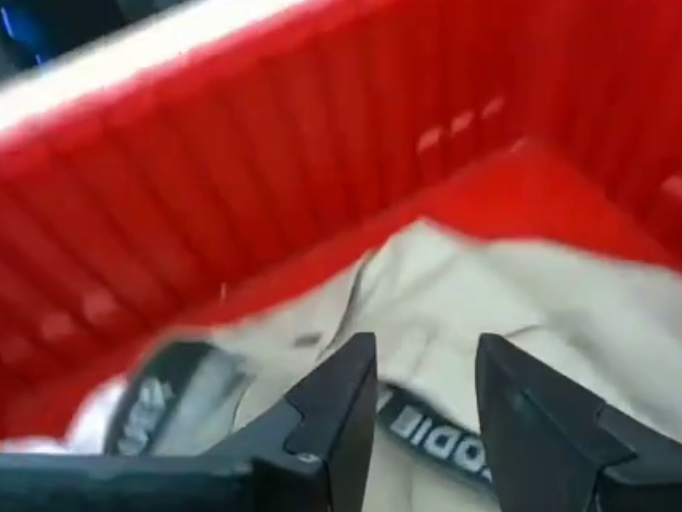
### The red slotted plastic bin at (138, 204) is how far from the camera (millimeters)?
324 mm

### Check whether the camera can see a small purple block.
no

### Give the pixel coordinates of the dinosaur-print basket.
not found

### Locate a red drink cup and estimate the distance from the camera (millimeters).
red drink cup not visible

